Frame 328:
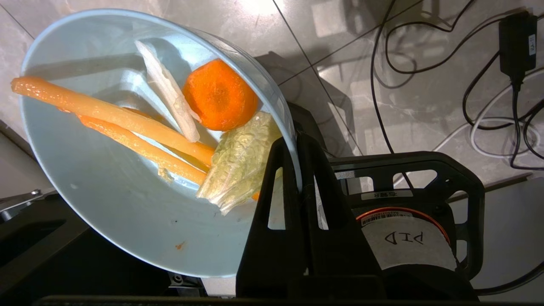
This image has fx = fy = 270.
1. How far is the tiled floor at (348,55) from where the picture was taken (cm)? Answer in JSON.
{"estimate_cm": 63.4}
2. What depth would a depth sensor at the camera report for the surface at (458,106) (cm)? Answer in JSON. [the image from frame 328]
{"estimate_cm": 65.5}
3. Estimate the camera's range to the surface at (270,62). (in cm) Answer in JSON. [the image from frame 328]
{"estimate_cm": 67.4}
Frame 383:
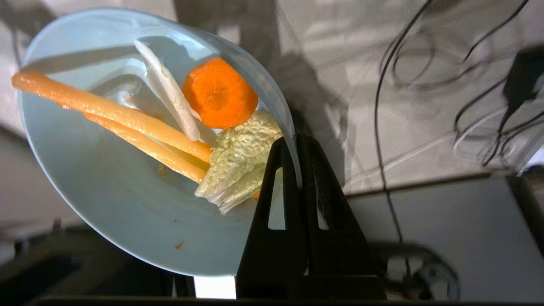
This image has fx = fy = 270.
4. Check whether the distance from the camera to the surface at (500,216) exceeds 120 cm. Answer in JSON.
{"estimate": false}
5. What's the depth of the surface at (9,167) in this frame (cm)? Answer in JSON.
{"estimate_cm": 83.8}
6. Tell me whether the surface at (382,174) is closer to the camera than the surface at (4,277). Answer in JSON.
{"estimate": false}
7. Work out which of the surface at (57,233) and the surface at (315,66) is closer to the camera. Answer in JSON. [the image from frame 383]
{"estimate": "surface at (57,233)"}
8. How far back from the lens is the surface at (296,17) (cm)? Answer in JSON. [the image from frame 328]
{"estimate_cm": 61.0}
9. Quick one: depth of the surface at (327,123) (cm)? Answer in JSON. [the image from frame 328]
{"estimate_cm": 73.3}
